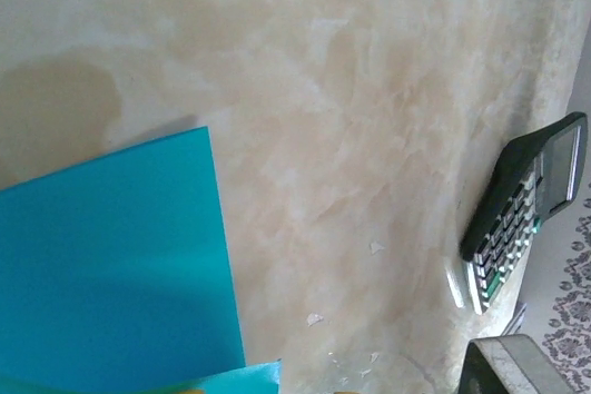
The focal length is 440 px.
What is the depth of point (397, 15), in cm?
17.1
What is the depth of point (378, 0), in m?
0.159
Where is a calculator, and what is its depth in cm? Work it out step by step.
Pixel: (535, 177)
Endpoints: (464, 269), (585, 114)
Size in pixels = sqrt((585 - 464)**2 + (269 - 114)**2) = 197 px
True size ~ 14.4 cm
Distance from the camera = focal length * true size / size in pixels = 440 * 14.4 / 197 = 32.2 cm
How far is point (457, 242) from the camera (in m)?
0.312
